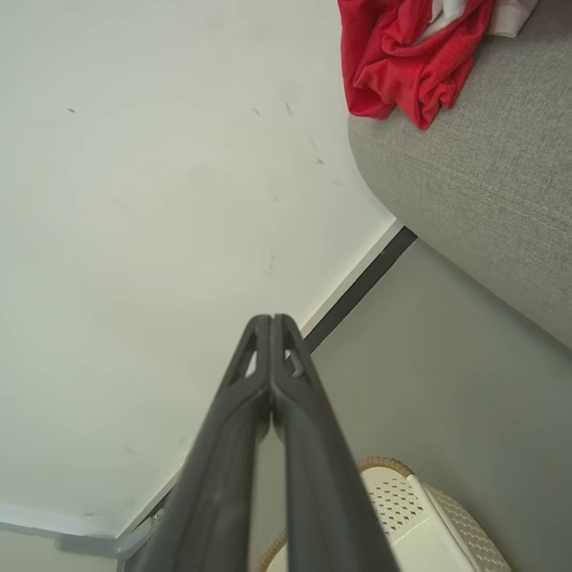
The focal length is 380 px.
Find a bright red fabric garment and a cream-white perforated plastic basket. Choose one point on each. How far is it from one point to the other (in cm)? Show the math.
Bright red fabric garment: pixel (404, 74), depth ~ 28.5 cm
Cream-white perforated plastic basket: pixel (440, 529), depth ~ 35.1 cm
Gap in the image plane ~ 38.4 cm
Depth gap = 35.1 - 28.5 = 6.6 cm
Straight-line distance = sqrt(gap in the image plane**2 + depth gap**2) = sqrt(38.4**2 + 6.6**2) = 39.0 cm
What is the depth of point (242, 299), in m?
0.733
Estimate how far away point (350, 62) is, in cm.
31.2
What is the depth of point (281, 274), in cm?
72.1
